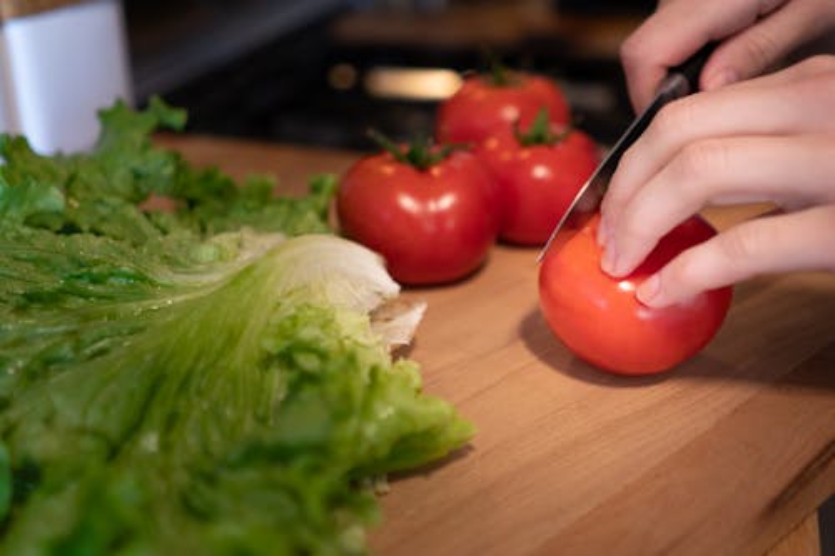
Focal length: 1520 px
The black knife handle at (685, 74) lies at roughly 27.3 inches from the camera.
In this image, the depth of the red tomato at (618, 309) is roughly 24.6 inches.
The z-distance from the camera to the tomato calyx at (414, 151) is 28.6 inches.
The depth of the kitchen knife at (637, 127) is 25.9 inches.
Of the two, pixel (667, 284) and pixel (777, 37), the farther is pixel (777, 37).
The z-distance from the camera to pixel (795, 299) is 27.9 inches.
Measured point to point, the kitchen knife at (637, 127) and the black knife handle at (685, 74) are 2.1 inches apart.
